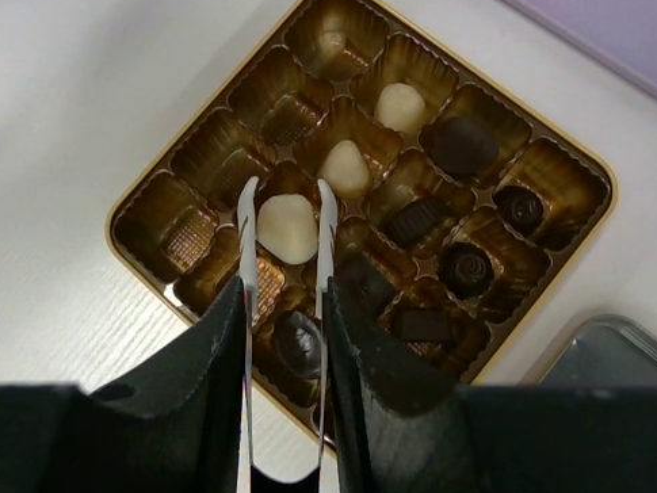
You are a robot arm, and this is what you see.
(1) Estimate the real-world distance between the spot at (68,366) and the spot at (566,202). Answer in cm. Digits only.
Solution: 27.9
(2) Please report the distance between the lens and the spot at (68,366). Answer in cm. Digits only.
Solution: 29.5
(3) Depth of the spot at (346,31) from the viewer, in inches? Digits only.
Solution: 11.0
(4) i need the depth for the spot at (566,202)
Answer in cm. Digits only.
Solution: 25.7
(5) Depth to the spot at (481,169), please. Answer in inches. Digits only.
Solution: 10.3
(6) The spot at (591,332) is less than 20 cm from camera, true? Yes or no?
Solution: No
